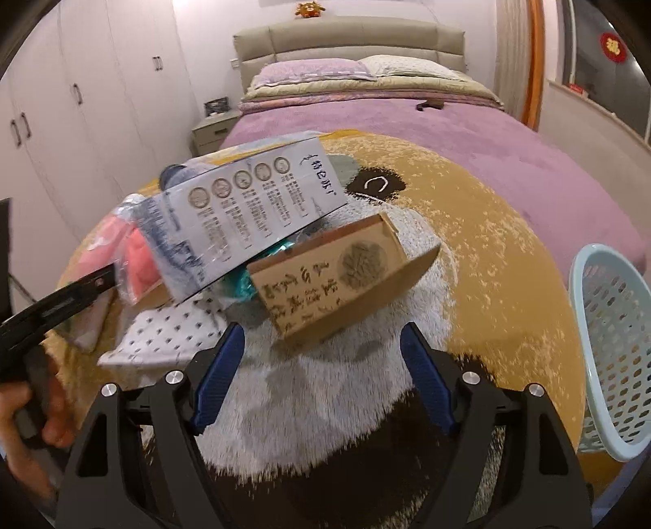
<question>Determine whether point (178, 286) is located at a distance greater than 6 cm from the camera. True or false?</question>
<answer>True</answer>
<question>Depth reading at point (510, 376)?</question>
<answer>About 10.5 cm</answer>
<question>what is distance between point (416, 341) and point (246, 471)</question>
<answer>About 11.0 cm</answer>
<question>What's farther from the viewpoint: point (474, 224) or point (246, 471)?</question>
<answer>Point (474, 224)</answer>
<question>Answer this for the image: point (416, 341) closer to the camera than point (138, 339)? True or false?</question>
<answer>True</answer>
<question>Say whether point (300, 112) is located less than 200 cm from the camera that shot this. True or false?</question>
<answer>True</answer>
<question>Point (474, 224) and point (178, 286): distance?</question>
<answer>About 21.0 cm</answer>
